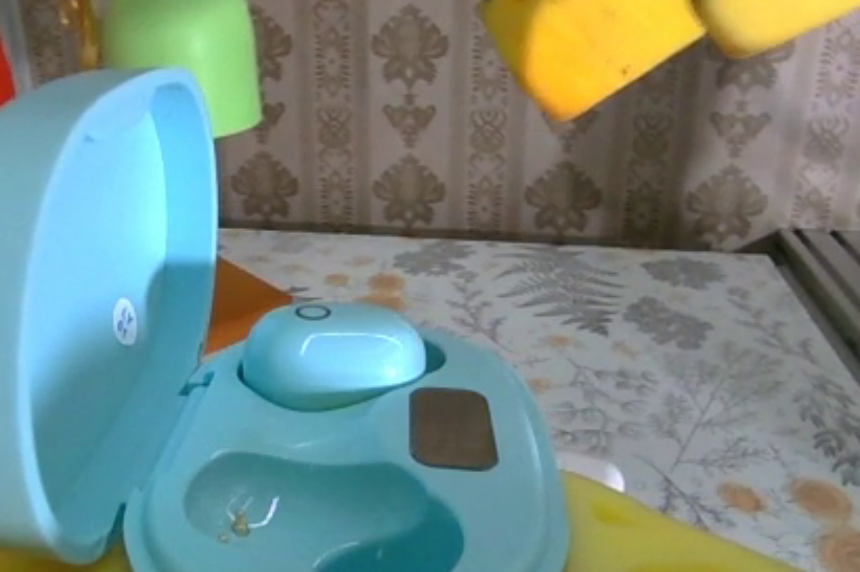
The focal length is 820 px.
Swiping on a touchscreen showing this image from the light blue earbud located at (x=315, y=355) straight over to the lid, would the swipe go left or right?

Left

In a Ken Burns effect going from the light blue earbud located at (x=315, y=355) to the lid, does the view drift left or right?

Left

